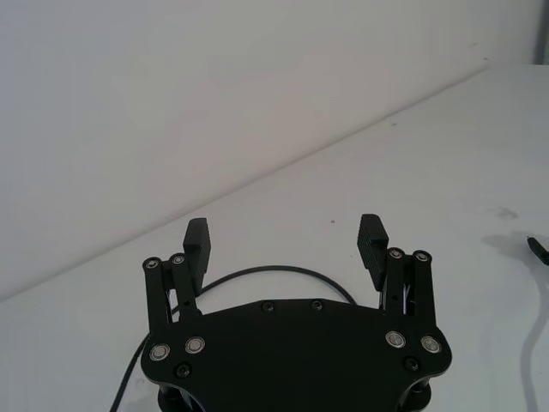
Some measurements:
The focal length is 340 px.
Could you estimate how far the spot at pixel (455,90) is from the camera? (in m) Roughly 0.657 metres.
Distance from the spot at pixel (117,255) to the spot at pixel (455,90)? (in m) Straight line: 0.673 metres.
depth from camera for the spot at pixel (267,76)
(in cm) 48.3 centimetres or so.
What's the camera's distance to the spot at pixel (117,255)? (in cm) Approximately 46.6 centimetres.
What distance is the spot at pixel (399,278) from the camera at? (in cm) The spot at pixel (399,278) sits about 13.9 centimetres away.
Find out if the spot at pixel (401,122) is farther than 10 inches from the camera Yes
